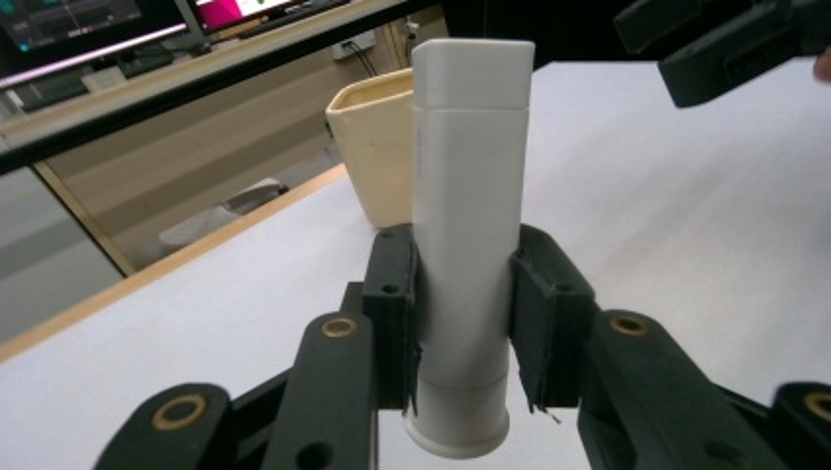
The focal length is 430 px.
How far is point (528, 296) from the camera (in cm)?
8.5
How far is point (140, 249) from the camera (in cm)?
131.9
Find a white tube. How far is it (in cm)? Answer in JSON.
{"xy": [469, 245], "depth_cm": 8.8}
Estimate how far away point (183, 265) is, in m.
0.42
